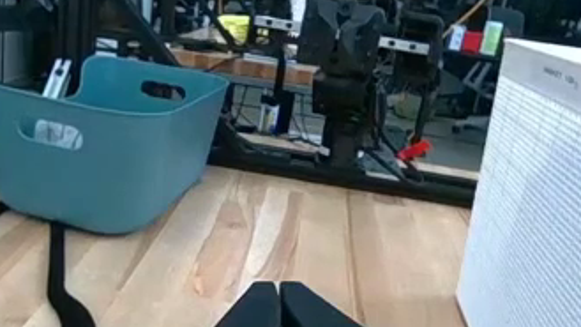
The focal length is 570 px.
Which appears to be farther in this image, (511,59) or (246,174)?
(246,174)

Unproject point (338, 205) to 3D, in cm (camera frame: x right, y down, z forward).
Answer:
(5.4, 5.1, 68.5)

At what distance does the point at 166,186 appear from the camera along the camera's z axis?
0.53m

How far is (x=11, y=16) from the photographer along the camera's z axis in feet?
2.50

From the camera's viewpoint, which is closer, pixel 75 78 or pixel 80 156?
pixel 80 156

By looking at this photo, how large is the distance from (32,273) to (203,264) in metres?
0.14

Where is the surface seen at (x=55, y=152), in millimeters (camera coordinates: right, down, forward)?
(-198, -9, 472)

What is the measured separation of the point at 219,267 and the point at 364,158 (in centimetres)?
35.1

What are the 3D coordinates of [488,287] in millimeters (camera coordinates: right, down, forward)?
(143, 91, 428)

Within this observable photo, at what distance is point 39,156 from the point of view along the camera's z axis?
1.560 feet

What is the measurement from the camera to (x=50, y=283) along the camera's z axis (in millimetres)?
413

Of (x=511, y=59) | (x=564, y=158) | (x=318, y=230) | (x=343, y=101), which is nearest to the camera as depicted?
(x=564, y=158)

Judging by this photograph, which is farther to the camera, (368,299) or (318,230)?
(318,230)

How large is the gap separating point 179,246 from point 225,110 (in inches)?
11.73

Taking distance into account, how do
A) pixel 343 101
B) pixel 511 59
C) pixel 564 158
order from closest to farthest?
pixel 564 158, pixel 511 59, pixel 343 101

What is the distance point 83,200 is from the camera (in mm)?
485

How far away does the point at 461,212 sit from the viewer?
28.63 inches

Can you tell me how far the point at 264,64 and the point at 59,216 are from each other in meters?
1.29

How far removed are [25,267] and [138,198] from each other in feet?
0.37

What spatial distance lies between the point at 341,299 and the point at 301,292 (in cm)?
38.5

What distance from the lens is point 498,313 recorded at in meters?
0.40

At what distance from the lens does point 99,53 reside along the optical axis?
0.74 metres

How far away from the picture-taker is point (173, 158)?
531 mm
